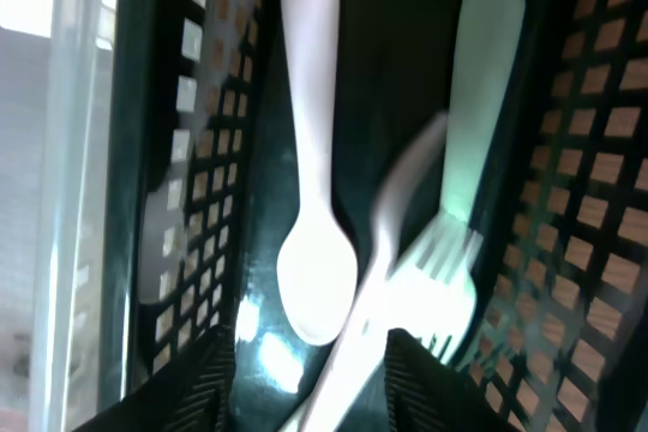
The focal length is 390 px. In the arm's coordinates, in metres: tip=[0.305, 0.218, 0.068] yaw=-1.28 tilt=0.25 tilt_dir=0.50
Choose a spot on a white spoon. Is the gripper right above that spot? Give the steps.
White spoon: pixel (317, 268)
Where the gripper would land: (317, 264)
Gap right in the picture ~ 0.001 m
Gap up in the picture ~ -0.001 m
Picture right, in the arm's axes = (cos(yaw), sin(yaw)) = (cos(-1.28), sin(-1.28)) = (0.287, -0.958)
Picture up, in the arm's axes = (-sin(yaw), cos(yaw)) = (0.958, 0.287)
Move = gap right * picture right + gap up * picture up = 0.001 * (0.287, -0.958) + (-0.001) * (0.958, 0.287) = (-0.001, -0.001) m
Target = tip + move = (0.305, 0.218) + (-0.001, -0.001) = (0.304, 0.217) m
Distance to move = sqrt((-0.001)**2 + (-0.001)**2) = 0.001 m
Lined up (within 0.02 m)? 0.001 < 0.02, so yes
